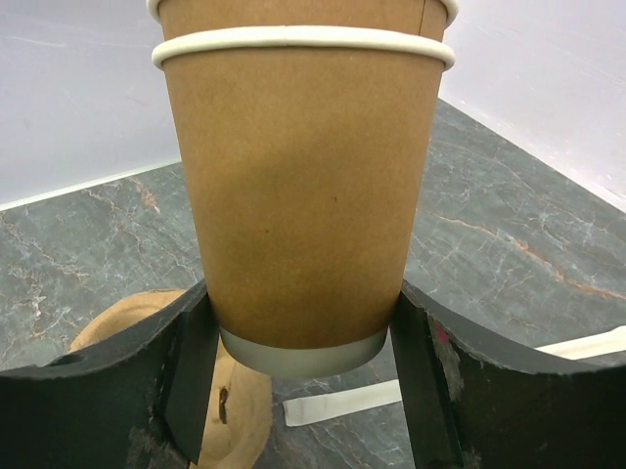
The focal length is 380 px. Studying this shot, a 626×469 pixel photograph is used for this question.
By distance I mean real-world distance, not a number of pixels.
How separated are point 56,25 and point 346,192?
1.293 ft

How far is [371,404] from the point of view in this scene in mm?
226

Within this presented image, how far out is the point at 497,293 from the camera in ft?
0.927

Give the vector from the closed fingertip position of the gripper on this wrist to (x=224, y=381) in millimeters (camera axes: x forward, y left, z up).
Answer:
(80, 50, -67)

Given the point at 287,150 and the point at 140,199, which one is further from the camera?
the point at 140,199

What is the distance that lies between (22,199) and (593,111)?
0.550 m

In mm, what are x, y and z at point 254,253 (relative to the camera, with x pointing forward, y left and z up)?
(99, 15, -5)

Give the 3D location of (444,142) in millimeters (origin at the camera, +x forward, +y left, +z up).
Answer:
(427, -149, 104)

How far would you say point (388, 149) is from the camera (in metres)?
0.092

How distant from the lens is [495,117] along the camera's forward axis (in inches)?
17.88

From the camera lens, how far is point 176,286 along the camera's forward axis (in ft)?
0.945

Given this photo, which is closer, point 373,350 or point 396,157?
point 396,157

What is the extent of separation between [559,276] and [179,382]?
30.0cm

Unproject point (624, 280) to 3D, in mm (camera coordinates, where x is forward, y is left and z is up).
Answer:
(290, -240, -35)

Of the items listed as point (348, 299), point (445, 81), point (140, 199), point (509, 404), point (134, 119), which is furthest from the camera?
point (445, 81)

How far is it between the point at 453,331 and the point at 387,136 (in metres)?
0.049

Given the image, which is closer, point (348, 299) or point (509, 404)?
point (509, 404)

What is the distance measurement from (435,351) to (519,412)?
0.121ft

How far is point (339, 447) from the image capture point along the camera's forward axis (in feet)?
0.691

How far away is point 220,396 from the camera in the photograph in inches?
8.78

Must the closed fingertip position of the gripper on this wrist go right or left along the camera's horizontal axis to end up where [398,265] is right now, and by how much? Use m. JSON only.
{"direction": "right", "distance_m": 0.028}

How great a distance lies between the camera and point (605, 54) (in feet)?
1.103

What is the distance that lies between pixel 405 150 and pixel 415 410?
0.075 meters

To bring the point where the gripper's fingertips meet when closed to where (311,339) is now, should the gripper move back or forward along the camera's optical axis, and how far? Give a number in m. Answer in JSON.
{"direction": "back", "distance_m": 0.040}

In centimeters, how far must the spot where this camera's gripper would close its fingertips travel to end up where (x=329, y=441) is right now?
11.5

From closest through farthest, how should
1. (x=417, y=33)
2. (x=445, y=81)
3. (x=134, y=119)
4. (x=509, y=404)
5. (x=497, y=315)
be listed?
(x=509, y=404), (x=417, y=33), (x=497, y=315), (x=134, y=119), (x=445, y=81)

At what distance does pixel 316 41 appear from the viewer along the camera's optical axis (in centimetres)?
7.6
